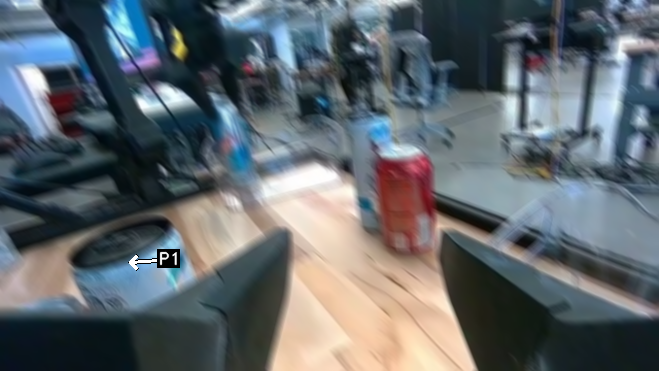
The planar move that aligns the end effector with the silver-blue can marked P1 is 0.120 m to the left and 0.044 m down.
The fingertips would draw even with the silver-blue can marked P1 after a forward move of 0.056 m.
